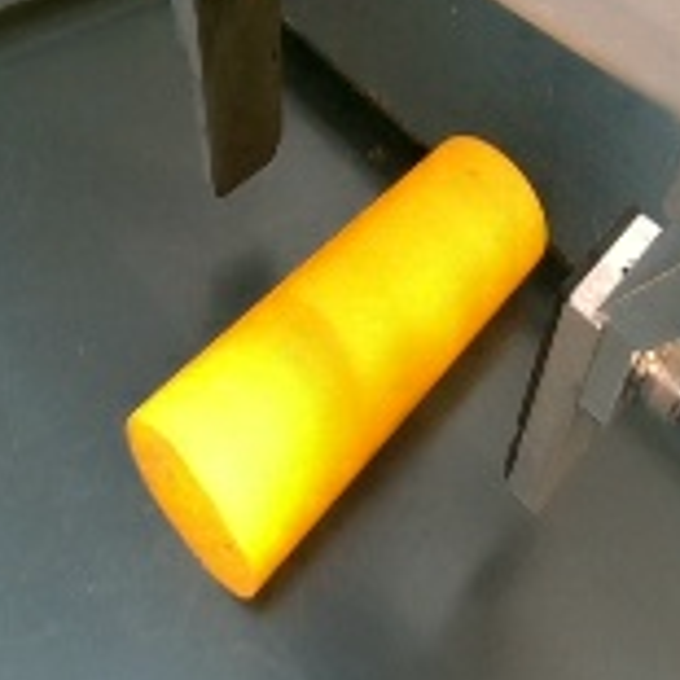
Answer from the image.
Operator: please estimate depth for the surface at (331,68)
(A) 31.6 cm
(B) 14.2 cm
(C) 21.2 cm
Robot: C
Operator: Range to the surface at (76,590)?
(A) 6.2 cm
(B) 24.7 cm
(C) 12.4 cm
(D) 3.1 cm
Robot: C
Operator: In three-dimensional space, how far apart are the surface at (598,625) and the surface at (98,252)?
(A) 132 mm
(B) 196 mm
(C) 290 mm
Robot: A
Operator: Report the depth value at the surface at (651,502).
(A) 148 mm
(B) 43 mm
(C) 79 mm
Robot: A
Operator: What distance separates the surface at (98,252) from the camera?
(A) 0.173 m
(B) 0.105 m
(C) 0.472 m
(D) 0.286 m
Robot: A
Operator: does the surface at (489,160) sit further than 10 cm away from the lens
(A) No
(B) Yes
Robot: B
